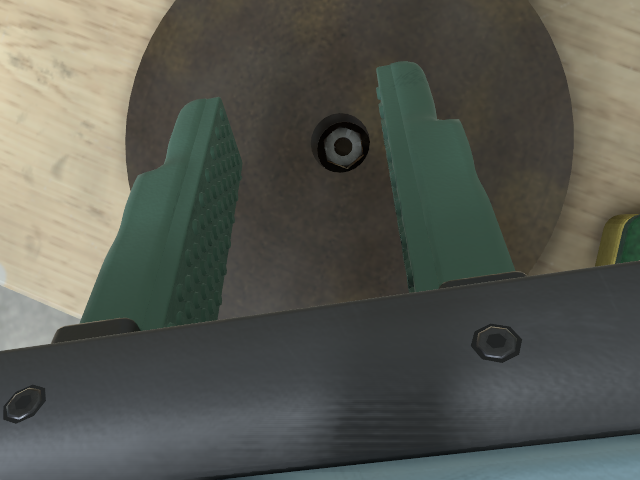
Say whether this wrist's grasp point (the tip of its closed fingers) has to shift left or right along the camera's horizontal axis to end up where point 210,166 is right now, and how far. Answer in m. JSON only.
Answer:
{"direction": "left", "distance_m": 0.019}

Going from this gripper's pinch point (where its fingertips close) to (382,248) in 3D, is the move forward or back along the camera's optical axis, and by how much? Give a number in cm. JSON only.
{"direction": "forward", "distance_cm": 11.5}

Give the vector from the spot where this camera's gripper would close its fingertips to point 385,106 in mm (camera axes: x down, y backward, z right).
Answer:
(3, 24, 17)

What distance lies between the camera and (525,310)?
0.204 feet

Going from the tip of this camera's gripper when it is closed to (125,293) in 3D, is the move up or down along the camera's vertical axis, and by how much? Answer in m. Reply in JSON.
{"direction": "down", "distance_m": 0.039}

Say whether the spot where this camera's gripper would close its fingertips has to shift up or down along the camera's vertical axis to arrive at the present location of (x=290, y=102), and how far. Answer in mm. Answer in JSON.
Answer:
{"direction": "up", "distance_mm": 30}

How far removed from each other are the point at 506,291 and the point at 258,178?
213 millimetres

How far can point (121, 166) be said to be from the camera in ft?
0.991

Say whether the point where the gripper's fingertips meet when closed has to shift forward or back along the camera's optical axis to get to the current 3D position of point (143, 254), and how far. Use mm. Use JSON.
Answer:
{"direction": "back", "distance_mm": 47}

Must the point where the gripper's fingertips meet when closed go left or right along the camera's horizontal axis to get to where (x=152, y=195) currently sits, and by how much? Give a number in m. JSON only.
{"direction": "left", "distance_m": 0.028}

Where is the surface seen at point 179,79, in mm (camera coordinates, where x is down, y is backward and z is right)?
(-72, -273, -63)

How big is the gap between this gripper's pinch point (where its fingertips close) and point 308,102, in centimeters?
12.1

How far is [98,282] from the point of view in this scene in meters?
0.100

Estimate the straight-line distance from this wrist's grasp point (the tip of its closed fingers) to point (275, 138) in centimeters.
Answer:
12.1

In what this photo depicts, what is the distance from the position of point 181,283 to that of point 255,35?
194mm

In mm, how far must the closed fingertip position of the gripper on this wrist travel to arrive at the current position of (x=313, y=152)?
124

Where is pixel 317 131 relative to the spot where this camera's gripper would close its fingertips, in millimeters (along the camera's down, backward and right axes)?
(-19, -127, 2)

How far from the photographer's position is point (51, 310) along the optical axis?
4.087 ft

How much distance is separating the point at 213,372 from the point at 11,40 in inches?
11.98

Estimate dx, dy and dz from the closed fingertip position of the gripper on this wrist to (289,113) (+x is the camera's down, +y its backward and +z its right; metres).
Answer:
(-0.025, -0.118, -0.010)
